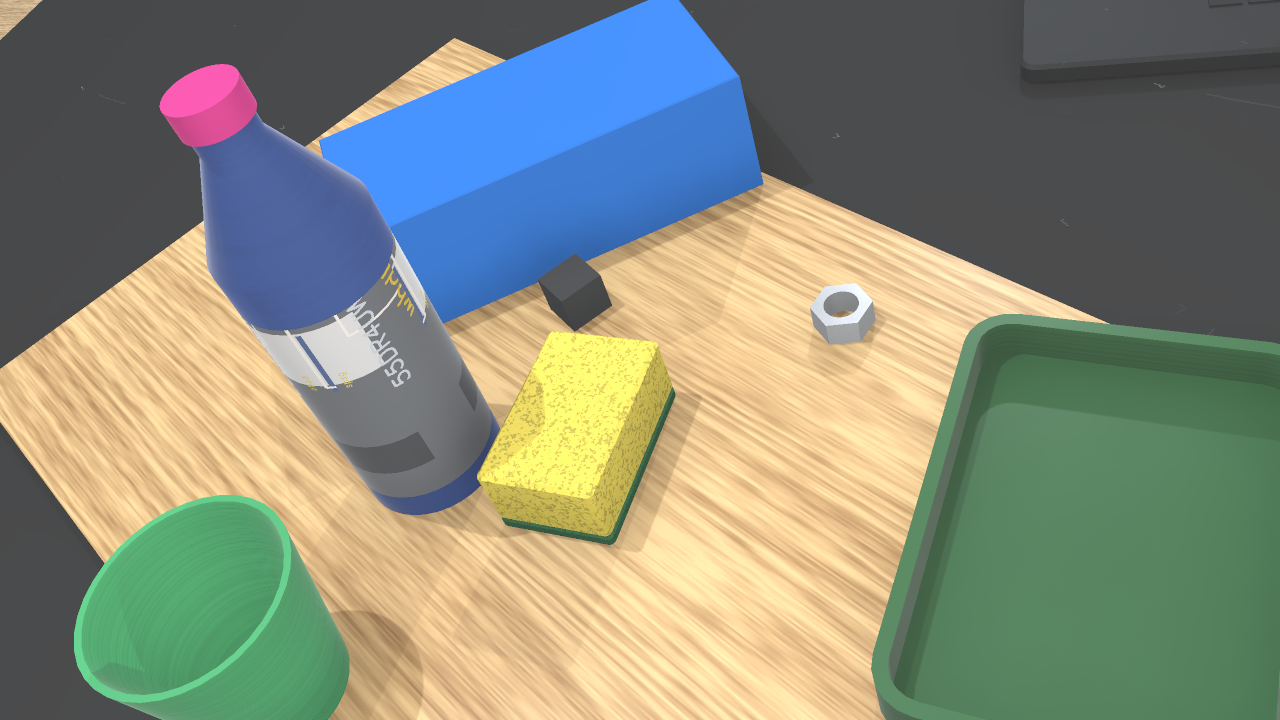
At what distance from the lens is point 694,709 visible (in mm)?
444

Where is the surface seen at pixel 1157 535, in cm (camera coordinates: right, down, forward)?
(19.8, 6.7, 43.9)

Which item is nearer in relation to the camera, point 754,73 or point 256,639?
point 256,639

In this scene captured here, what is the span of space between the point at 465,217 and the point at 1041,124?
309 millimetres

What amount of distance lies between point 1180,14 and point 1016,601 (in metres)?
0.37

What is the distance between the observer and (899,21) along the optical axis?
705mm

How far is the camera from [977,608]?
17.25 inches

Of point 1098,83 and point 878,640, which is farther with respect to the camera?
point 1098,83

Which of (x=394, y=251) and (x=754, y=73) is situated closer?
(x=394, y=251)

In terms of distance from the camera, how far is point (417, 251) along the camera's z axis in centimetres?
58.7

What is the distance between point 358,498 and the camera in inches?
21.96

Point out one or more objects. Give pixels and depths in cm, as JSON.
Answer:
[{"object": "nut", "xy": [838, 303], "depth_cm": 55.4}, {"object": "sponge", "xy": [579, 436], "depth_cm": 49.6}]

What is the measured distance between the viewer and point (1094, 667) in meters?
0.41

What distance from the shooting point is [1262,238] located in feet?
1.73

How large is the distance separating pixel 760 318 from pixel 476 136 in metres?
0.18

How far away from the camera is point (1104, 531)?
17.55 inches

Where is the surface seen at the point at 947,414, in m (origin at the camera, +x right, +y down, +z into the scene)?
(0.127, 0.023, 0.476)

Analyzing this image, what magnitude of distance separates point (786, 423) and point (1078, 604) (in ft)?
0.49
